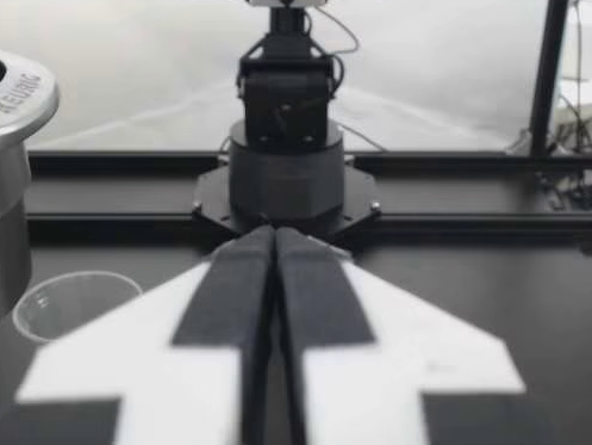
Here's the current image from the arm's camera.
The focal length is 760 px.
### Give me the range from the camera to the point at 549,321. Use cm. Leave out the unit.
65.5

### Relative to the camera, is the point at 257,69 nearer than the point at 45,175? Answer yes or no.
Yes

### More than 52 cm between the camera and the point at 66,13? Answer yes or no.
Yes

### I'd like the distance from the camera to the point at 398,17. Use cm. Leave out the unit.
91.7

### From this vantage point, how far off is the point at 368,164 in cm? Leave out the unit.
91.1

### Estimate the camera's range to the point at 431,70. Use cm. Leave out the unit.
95.0

